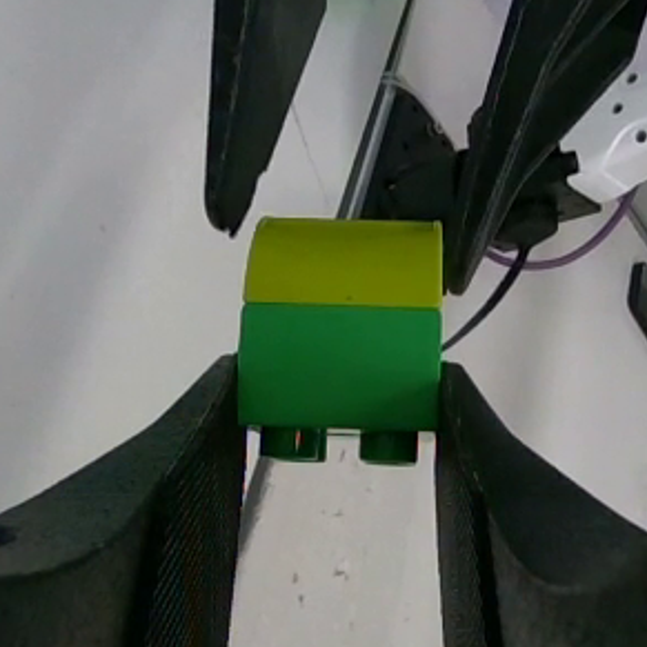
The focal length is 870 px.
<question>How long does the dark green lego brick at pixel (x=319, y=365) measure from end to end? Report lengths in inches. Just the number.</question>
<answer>1.2</answer>
